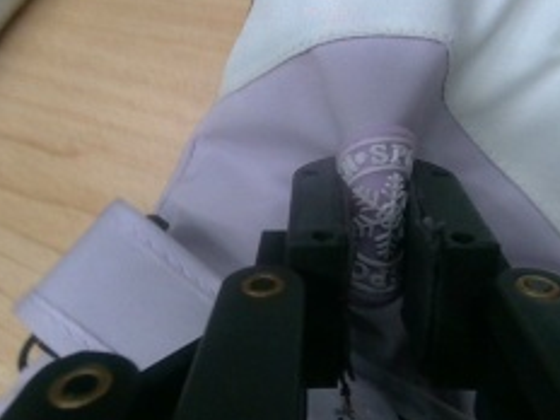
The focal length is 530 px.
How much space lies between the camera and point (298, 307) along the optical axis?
6.6 centimetres

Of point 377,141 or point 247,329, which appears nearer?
point 247,329

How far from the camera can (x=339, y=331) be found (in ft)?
0.245

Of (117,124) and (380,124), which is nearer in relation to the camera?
(380,124)

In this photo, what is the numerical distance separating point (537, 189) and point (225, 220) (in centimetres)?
6.3

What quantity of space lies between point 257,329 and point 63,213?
11.1 cm

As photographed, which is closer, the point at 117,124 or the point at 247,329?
the point at 247,329

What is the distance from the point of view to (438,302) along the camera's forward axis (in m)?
0.074

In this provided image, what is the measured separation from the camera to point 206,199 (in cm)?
11.5

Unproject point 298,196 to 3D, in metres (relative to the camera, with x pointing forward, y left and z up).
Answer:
(0.089, -0.003, 0.002)

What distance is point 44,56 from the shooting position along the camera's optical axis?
18.3cm

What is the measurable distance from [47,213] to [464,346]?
0.126 metres

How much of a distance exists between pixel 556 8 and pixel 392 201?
1.85 inches

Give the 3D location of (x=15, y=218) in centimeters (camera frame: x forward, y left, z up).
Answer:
(15.9, 7.7, -0.2)

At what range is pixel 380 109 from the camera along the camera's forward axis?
3.58 inches

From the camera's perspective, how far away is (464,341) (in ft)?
0.243

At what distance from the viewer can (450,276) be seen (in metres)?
0.072

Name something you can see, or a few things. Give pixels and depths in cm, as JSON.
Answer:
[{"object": "glove", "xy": [483, 73], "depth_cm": 9.4}]
